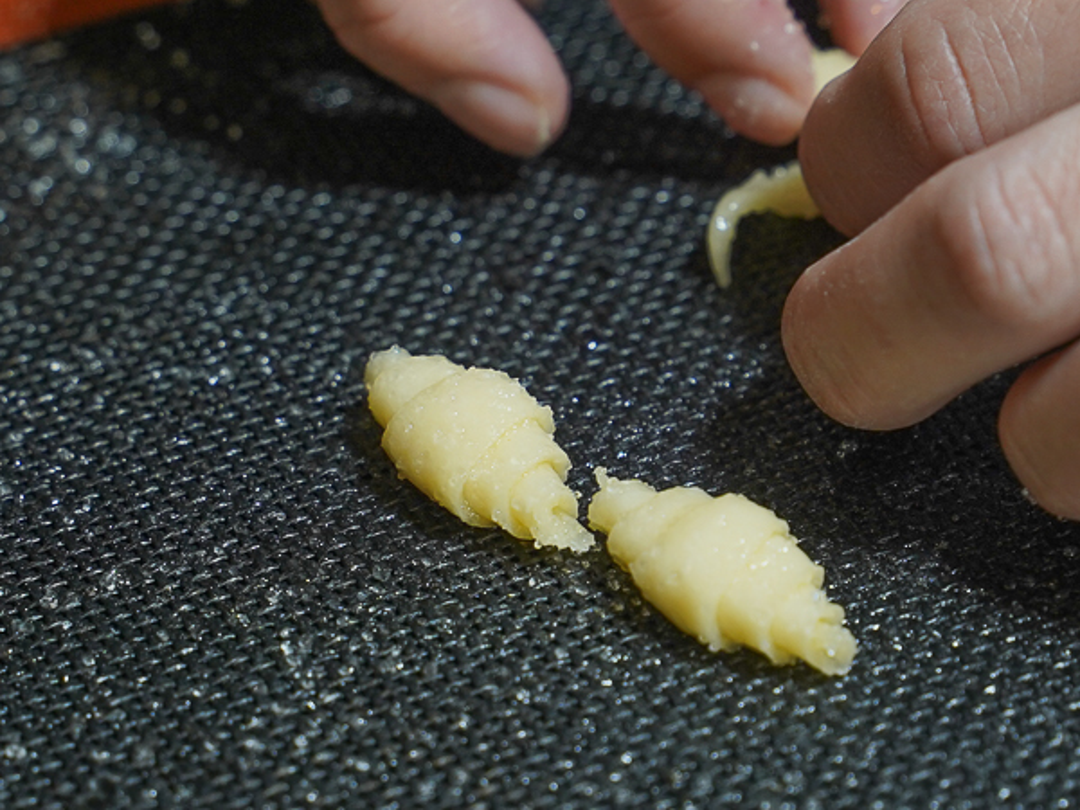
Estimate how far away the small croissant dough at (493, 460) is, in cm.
33.1
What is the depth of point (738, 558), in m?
0.320
